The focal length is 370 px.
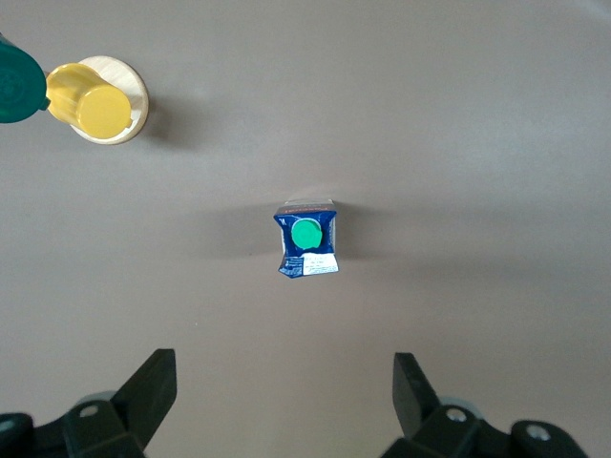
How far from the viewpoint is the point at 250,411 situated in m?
0.663

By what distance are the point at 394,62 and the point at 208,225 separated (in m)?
0.390

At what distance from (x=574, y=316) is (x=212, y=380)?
63.5 cm

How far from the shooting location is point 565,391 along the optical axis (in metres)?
0.648

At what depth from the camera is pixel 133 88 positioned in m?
0.564

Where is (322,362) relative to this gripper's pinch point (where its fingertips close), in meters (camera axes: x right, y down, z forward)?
(0.034, 0.163, 0.481)

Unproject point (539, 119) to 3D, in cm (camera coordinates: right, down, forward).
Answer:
(36.2, -17.8, 57.4)

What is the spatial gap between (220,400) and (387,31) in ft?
2.215

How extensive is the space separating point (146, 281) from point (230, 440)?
329mm

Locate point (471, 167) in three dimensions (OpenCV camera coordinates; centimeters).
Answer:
(25.9, -10.5, 58.8)

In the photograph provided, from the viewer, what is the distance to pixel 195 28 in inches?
22.03

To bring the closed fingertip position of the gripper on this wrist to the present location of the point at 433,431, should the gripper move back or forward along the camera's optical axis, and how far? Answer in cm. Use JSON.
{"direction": "back", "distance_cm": 6.6}

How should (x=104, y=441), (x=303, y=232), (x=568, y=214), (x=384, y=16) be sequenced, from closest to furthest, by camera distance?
(x=104, y=441)
(x=303, y=232)
(x=384, y=16)
(x=568, y=214)

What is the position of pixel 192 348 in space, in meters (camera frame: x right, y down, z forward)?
(-0.203, 0.202, 0.645)

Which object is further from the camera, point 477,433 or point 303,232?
point 303,232

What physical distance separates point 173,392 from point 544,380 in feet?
2.318

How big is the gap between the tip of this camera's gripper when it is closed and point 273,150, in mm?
468

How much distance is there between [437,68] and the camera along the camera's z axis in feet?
1.852

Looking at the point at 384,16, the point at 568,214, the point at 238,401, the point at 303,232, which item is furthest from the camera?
the point at 238,401

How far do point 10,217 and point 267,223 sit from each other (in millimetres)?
429

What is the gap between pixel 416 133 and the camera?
58.1cm

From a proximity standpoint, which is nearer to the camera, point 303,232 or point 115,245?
point 303,232

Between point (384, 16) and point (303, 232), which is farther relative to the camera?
point (384, 16)

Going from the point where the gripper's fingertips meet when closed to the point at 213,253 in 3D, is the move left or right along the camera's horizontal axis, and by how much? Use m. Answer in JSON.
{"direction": "left", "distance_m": 0.148}

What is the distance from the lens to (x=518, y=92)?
0.568 meters

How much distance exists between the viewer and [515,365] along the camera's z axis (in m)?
0.641

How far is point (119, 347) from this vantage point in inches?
25.44
